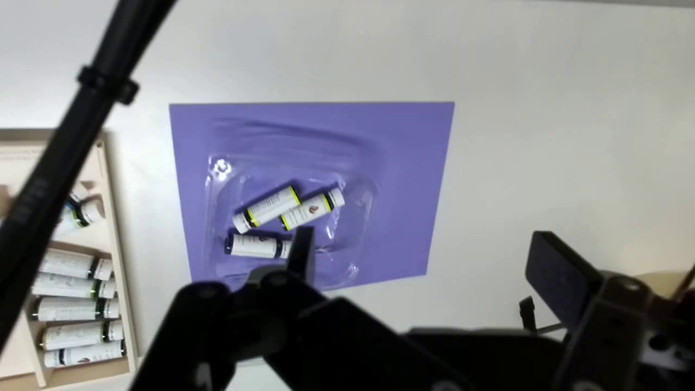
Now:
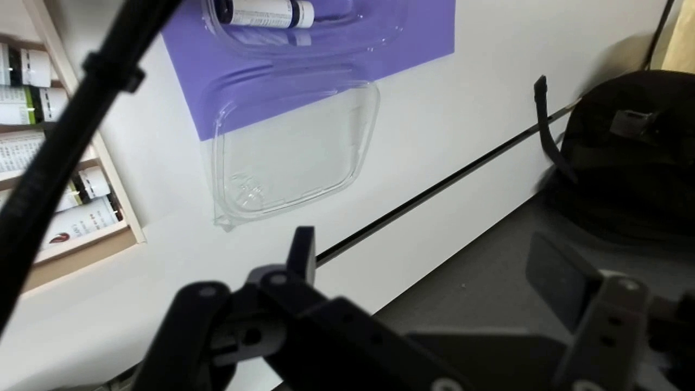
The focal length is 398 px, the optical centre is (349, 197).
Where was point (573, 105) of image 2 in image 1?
hidden
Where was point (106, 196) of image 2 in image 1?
[120, 340]
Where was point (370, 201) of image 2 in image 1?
hidden
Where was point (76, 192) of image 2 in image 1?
[102, 336]
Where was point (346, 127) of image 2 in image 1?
hidden
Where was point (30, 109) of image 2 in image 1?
[92, 291]
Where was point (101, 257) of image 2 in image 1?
[103, 376]
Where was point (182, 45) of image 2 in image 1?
[198, 258]
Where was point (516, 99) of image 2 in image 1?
[495, 312]
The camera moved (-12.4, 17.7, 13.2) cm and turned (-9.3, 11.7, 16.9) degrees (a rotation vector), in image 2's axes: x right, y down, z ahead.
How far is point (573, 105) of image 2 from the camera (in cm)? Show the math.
In image 1: hidden, so can't triangulate
Estimated depth: about 76.5 cm
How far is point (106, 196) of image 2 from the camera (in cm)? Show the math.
In image 1: (120, 340)
Lens distortion: small
With the camera's turn undone = (120, 340) rotated by (9.3, -11.7, -16.9) degrees = (66, 361)
Parallax in y = 361 - 196 = 165 px
Pixels from centre = 361 - 197 = 164 px
Depth = (focal length * move down - pixels from centre * move ahead) / parallax = (398 * 17.7 - 164 * 13.2) / 165 = (7044.6 - 2164.8) / 165 = 4879.8 / 165 = 29.6 cm
